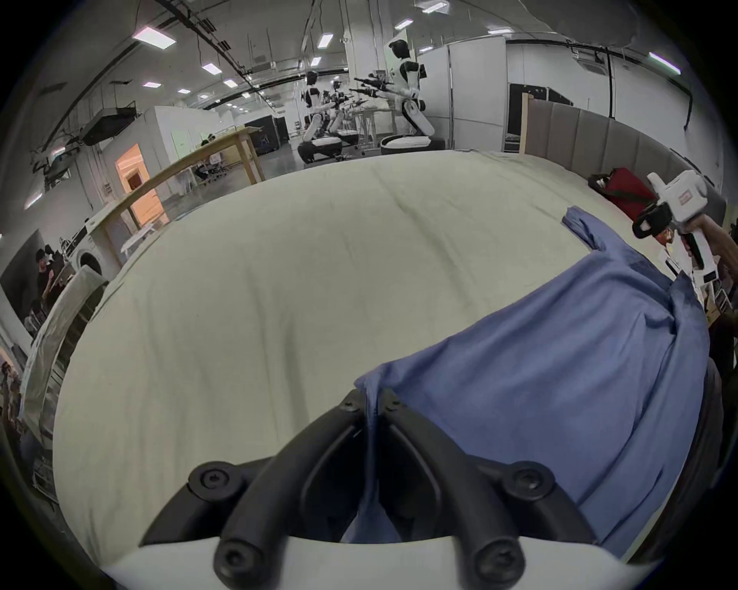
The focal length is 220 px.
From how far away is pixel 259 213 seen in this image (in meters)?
0.427

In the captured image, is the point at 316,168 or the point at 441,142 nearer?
the point at 316,168

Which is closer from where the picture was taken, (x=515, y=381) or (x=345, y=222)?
(x=515, y=381)

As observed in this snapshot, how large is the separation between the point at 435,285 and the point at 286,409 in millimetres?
170

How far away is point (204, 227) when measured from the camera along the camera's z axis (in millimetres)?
447

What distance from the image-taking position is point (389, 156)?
2.335 ft

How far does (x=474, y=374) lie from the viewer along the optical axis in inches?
5.25

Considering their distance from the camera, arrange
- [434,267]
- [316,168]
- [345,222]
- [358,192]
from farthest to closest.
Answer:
[316,168] → [358,192] → [345,222] → [434,267]

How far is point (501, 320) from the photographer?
0.517 feet

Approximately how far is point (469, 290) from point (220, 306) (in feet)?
0.907

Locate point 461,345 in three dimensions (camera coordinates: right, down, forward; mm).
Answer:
(67, 36, 148)

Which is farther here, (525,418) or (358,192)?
(358,192)

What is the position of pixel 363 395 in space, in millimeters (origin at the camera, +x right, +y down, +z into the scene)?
(-3, 50, 103)

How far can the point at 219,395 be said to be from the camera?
0.144m

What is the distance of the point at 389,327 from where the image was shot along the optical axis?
180 millimetres

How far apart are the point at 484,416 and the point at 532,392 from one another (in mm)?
43

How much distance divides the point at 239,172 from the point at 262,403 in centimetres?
613.3

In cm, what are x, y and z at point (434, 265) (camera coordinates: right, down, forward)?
(7.1, -3.3, 23.0)

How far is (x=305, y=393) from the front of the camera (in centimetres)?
14.5

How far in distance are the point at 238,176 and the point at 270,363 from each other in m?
5.583

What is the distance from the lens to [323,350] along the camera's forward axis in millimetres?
170

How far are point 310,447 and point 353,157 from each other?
354.4 centimetres

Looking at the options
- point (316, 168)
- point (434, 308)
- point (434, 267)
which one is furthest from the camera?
point (316, 168)
